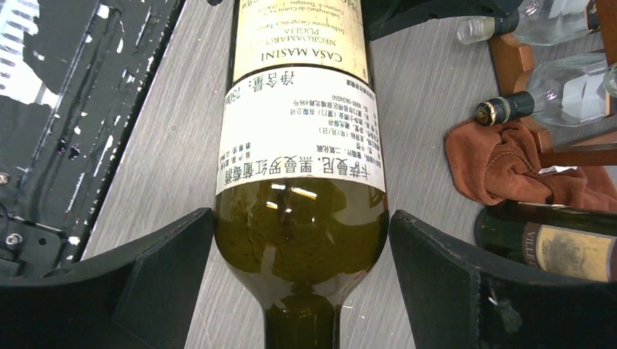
1. Can you tell which is nearer the fingertips, the wine bottle at (566, 99) or the brown cloth at (491, 153)?
brown cloth
2. Is the wine rack at (592, 152) within a radius of 70 centimeters around the gripper fingertips?
Yep.
